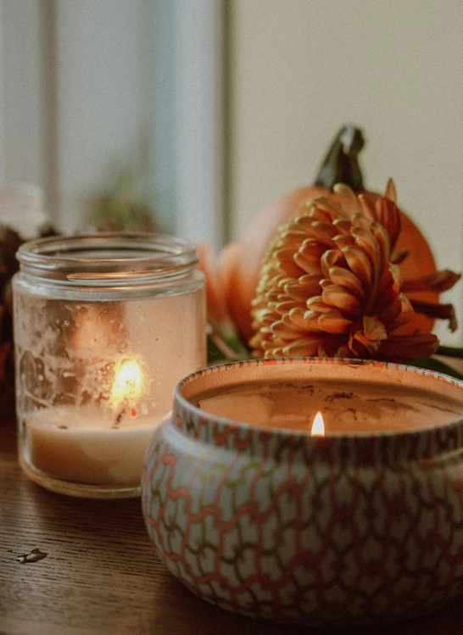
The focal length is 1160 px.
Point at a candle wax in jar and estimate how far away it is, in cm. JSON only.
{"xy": [89, 444], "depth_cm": 45.0}
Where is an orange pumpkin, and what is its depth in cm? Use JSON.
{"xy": [288, 208], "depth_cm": 59.4}
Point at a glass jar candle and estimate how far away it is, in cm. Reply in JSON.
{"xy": [102, 353], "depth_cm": 45.9}
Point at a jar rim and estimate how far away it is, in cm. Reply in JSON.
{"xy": [108, 257], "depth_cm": 50.8}
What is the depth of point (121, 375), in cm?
45.9
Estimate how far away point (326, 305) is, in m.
0.434
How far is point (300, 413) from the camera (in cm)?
42.3
